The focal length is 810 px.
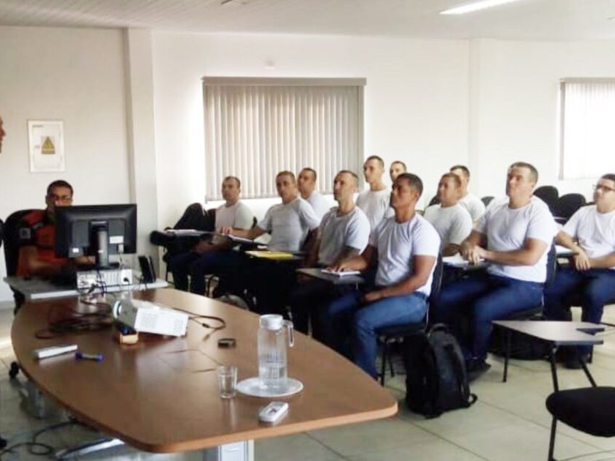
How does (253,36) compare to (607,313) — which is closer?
(607,313)

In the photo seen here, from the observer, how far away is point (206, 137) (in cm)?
888

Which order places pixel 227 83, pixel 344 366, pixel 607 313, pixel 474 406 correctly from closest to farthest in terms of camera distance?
1. pixel 344 366
2. pixel 474 406
3. pixel 607 313
4. pixel 227 83

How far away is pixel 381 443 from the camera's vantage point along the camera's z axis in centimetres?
409

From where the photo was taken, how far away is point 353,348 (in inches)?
185

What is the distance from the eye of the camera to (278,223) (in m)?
7.10

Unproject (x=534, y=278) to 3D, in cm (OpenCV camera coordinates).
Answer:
(150, 32, 535)

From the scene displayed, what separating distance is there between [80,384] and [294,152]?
6934 mm

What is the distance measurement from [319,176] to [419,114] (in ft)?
5.03

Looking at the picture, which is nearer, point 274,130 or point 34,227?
point 34,227

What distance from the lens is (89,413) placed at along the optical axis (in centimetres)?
230

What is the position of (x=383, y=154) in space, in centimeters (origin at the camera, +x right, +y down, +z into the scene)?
(92, -92, 983)

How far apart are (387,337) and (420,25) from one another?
200 inches

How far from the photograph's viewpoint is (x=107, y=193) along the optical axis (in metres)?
8.47

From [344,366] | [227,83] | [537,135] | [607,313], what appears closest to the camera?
[344,366]

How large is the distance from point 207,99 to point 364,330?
15.9ft

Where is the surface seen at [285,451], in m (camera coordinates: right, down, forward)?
(-0.11, 1.10, 4.02)

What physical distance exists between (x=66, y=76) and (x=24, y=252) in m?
3.77

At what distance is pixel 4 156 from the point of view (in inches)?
313

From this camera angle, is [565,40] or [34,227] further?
[565,40]

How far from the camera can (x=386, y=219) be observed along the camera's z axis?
5136mm

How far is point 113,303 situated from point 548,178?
815cm

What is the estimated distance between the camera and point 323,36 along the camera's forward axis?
932cm
